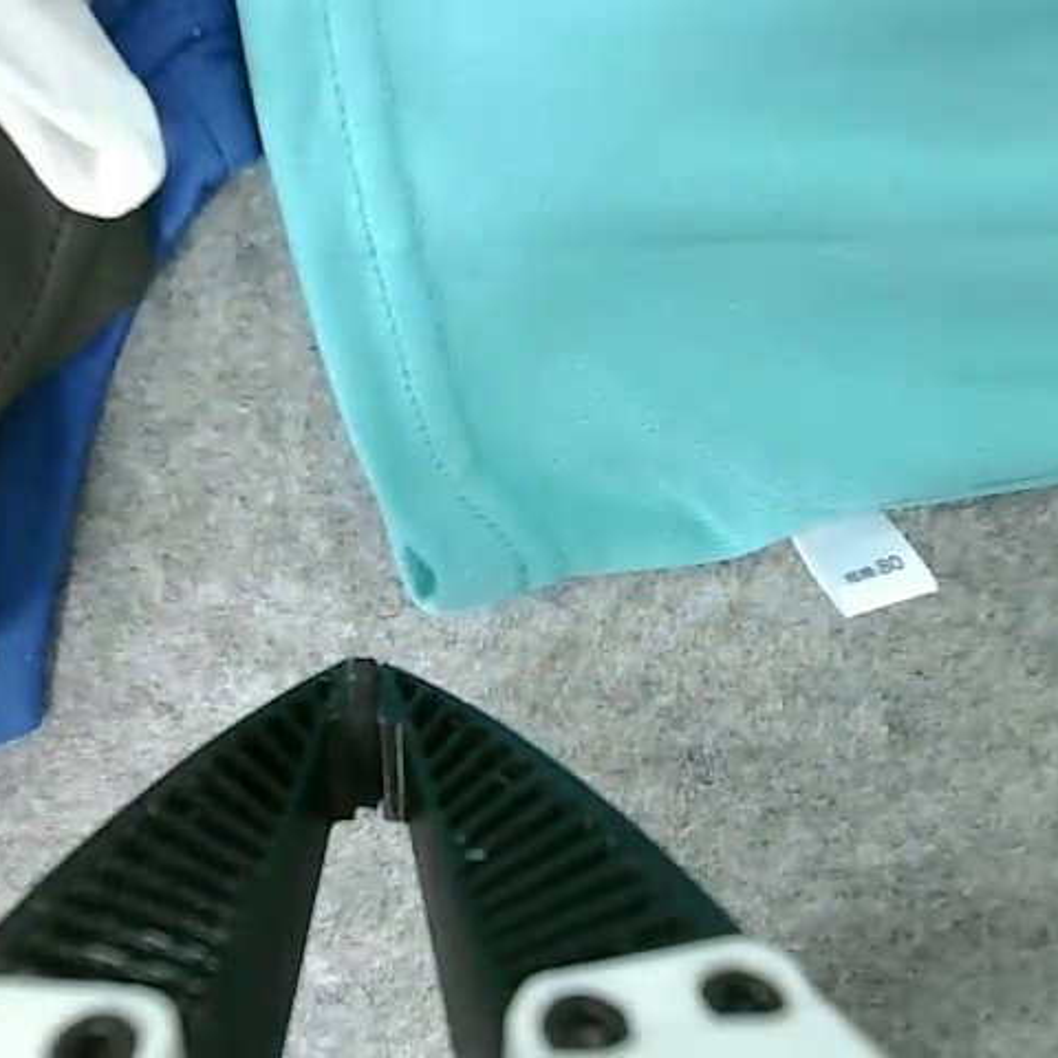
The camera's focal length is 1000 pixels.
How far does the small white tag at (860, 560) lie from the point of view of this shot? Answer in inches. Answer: 6.8
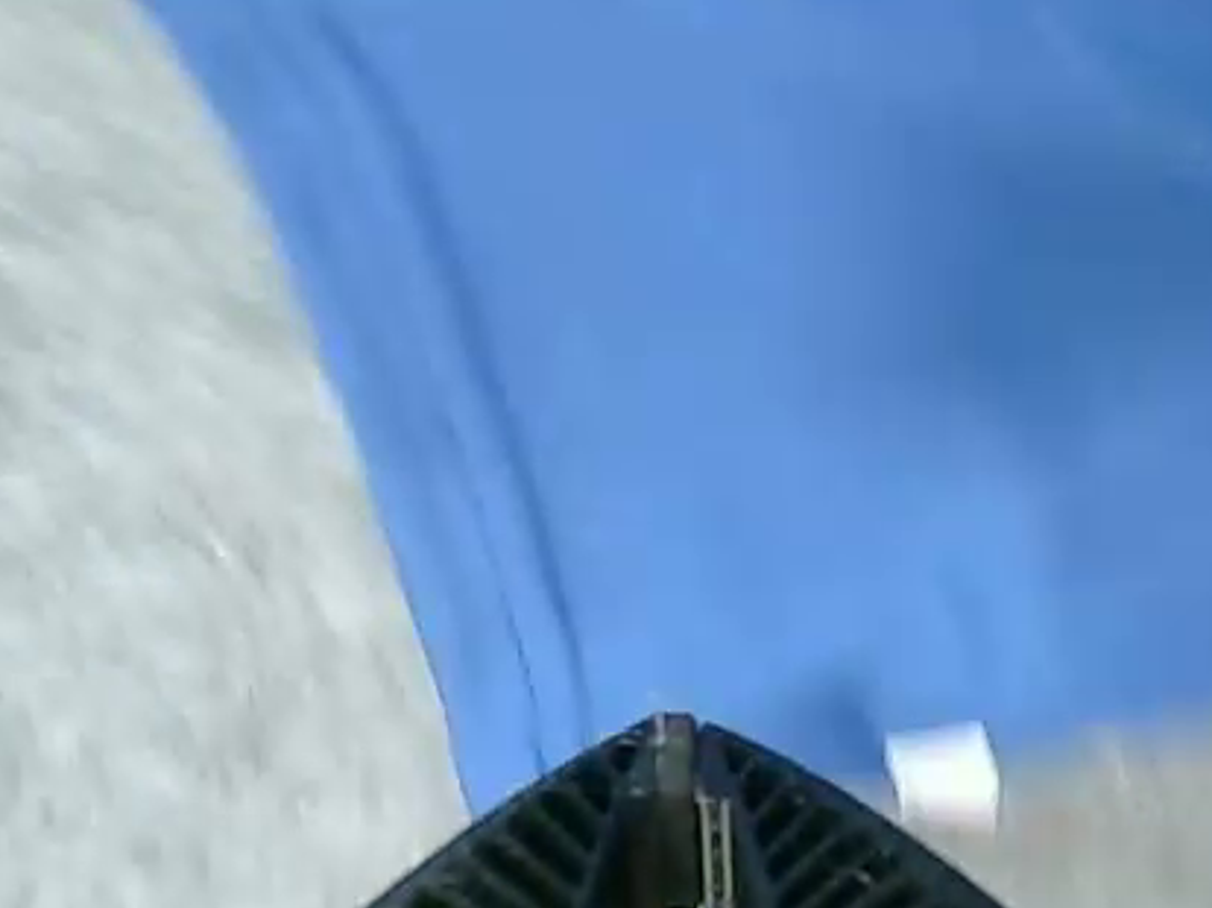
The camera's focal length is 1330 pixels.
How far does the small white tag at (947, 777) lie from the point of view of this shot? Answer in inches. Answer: 7.6
